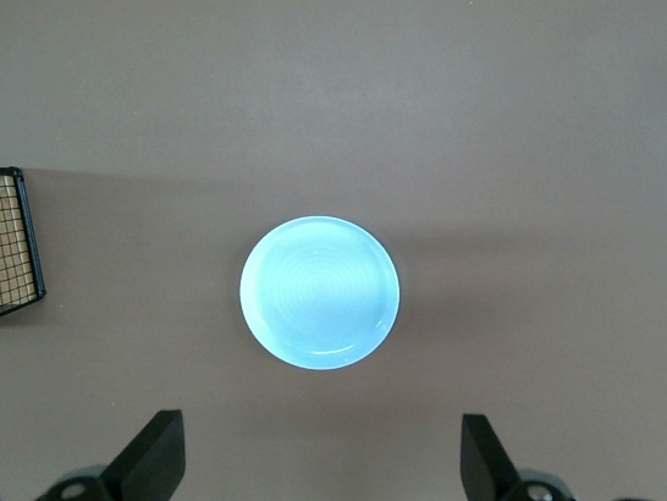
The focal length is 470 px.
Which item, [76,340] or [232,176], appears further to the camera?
[76,340]

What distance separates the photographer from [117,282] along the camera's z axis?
585 mm

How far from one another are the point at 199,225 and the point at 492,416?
0.43m

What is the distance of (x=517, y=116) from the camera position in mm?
518

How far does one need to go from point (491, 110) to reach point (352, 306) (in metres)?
0.28

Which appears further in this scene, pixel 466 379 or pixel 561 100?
pixel 466 379

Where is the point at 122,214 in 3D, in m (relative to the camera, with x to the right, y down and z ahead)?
(-0.247, -0.042, 0.569)

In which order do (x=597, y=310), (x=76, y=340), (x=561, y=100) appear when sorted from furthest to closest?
(x=76, y=340) > (x=597, y=310) > (x=561, y=100)

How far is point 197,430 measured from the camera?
616mm

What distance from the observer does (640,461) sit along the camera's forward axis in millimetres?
585

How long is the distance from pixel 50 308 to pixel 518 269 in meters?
0.57

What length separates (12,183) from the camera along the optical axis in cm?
55.7

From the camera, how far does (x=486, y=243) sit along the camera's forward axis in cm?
54.7

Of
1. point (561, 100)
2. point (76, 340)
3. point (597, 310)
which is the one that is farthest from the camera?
point (76, 340)

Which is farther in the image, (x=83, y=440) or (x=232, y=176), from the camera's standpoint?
(x=83, y=440)

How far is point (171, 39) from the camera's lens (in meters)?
0.53

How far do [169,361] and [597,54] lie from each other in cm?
61.6

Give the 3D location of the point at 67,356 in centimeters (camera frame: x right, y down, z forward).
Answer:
(-33.3, 13.3, 60.6)

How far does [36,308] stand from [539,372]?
62.7cm

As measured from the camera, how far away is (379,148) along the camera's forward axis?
21.06 inches

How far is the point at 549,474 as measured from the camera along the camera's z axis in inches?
23.50

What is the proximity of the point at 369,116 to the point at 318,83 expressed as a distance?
2.65 inches

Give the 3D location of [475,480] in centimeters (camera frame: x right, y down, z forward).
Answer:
(3.9, 6.4, 12.7)
